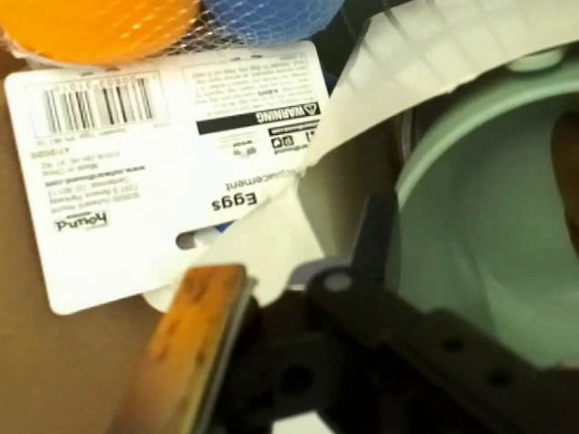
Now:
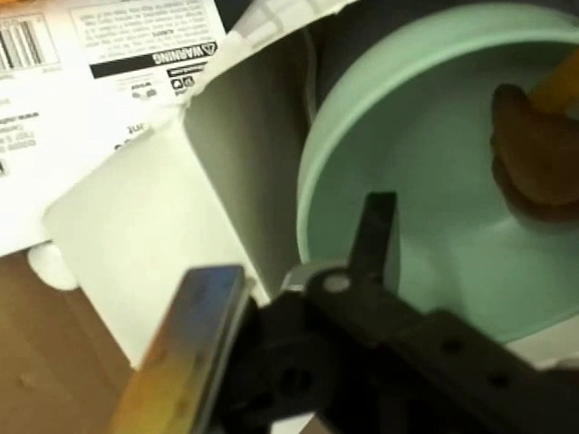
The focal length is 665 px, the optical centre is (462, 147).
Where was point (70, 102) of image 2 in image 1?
[175, 157]
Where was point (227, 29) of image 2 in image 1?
[330, 88]
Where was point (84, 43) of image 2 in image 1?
[194, 101]
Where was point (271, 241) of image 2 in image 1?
hidden
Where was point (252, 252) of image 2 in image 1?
hidden
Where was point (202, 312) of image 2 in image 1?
on the gripper
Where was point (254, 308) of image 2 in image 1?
on the gripper
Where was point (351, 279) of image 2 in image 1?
on the gripper
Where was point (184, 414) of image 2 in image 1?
on the gripper
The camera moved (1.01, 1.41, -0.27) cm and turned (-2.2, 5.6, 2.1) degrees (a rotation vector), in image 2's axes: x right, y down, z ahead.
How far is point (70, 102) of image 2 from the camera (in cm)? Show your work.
Same point in image 1: (175, 157)
Lens distortion: small
With the camera's turn undone = (175, 157) rotated by (2.2, -5.6, -2.1) degrees = (94, 144)
Parallax in y = 144 - 102 = 42 px
Pixels from centre = 144 - 147 = -3 px
Depth = (focal length * move down - pixels from centre * move ahead) / parallax = (665 * 1.41 - (-3) * (-0.27)) / 42 = (937.65 - 0.81) / 42 = 936.84 / 42 = 22.3 cm
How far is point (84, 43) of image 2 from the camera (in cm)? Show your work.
Same point in image 1: (194, 101)
Lens distortion: small
With the camera's turn undone = (194, 101) rotated by (2.2, -5.6, -2.1) degrees = (112, 84)
Parallax in y = 84 - 43 = 41 px
Pixels from centre = 84 - 147 = -63 px
Depth = (focal length * move down - pixels from centre * move ahead) / parallax = (665 * 1.41 - (-63) * (-0.27)) / 41 = (937.65 - 17.01) / 41 = 920.64 / 41 = 22.5 cm
